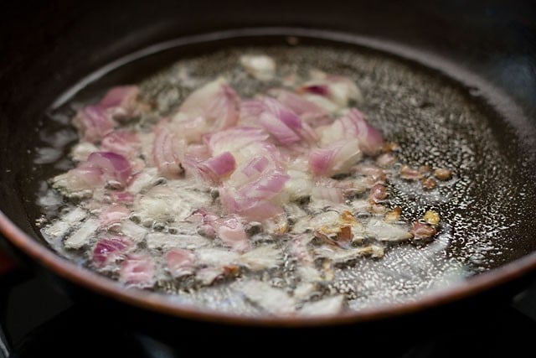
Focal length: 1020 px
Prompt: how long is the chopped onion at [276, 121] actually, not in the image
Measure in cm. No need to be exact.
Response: Roughly 3 cm

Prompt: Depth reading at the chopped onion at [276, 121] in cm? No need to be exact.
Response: Roughly 33 cm

